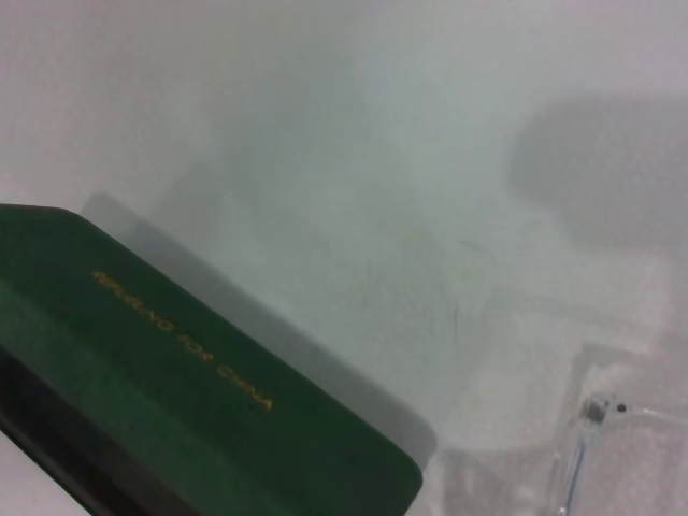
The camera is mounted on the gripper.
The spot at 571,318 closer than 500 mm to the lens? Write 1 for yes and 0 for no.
1

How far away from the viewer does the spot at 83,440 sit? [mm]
About 233 mm.

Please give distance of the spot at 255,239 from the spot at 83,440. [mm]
About 94 mm.

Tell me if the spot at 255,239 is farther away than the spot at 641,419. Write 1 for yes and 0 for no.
1

